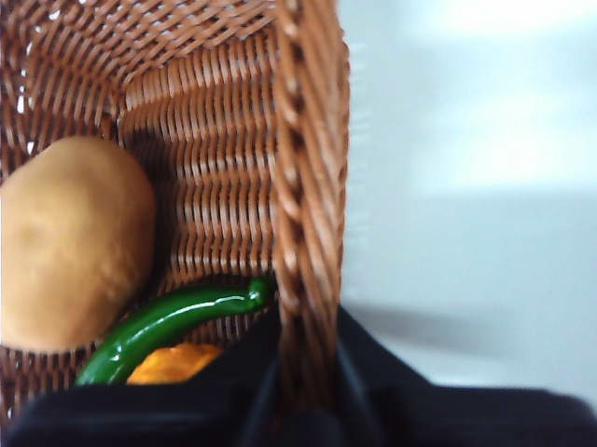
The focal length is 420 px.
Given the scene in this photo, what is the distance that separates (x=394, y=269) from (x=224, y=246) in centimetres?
7.4

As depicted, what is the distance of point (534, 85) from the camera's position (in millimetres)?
153

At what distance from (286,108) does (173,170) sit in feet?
0.397

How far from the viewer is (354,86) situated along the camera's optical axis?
0.185 m

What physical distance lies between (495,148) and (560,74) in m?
0.032

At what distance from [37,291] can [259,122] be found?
109mm

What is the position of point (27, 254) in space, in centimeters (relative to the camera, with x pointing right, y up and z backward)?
(-10.3, -1.2, -15.7)

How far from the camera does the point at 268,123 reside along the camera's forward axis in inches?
7.19

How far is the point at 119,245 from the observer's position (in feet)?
0.555

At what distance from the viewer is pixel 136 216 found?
17.7 centimetres

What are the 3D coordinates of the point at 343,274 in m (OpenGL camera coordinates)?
(0.016, -0.023, -0.182)

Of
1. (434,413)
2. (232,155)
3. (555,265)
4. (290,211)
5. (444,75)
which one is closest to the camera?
(434,413)

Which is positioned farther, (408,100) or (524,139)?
(408,100)

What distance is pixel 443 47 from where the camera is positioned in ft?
0.554

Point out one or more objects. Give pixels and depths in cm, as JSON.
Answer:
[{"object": "tan potato", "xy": [70, 243], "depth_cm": 15.8}, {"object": "green cucumber", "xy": [168, 320], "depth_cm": 16.2}, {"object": "orange corn", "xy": [172, 364], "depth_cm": 15.2}]

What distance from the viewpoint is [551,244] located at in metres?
0.147

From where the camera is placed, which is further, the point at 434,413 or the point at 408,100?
the point at 408,100

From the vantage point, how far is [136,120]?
216 millimetres
